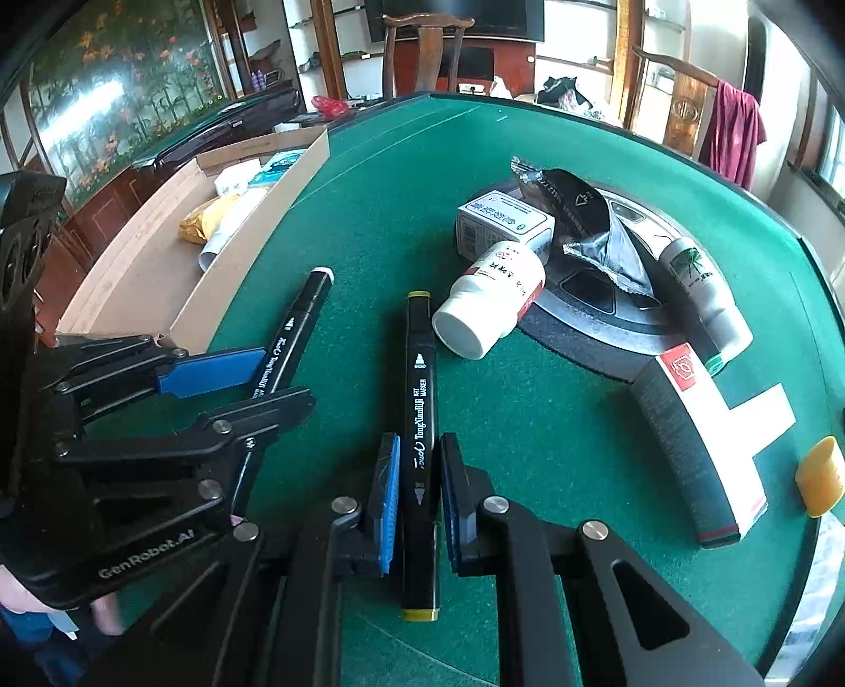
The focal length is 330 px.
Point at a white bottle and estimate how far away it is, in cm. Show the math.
Location: (491, 296)
Edge pixels: (464, 273), (516, 325)
Apparent span = sqrt((516 - 464)^2 + (325 - 273)^2) = 74 px
Actual span ≈ 3.2 cm
Distance from the camera = focal length * actual span / apparent span = 330 * 3.2 / 74 = 14.3 cm
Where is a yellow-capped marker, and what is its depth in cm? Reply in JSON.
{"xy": [421, 423], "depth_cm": 12.1}
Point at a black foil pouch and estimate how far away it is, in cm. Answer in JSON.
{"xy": [581, 212], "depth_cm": 16.2}
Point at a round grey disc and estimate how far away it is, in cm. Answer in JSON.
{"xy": [597, 328], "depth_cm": 15.7}
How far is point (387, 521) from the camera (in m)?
0.078
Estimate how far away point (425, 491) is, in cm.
10.9
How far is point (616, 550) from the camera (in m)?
0.058
